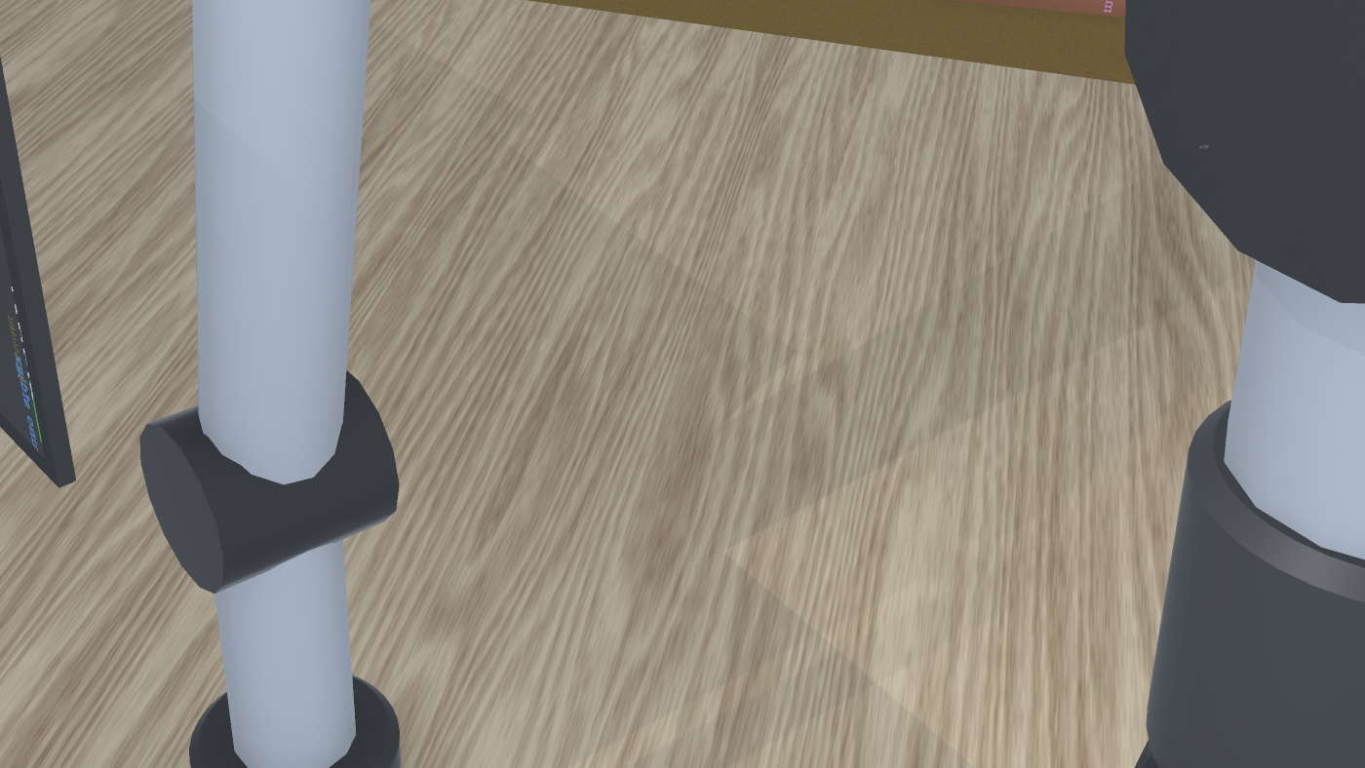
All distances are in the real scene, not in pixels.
[INFO] the spot at pixel (709,594) to the spot at pixel (797,457) dist: 12 centimetres
[INFO] the spot at pixel (709,594) camera depth: 81 centimetres
[INFO] proximity winner the spot at pixel (1173,679) vs the spot at pixel (303,633): The spot at pixel (1173,679)
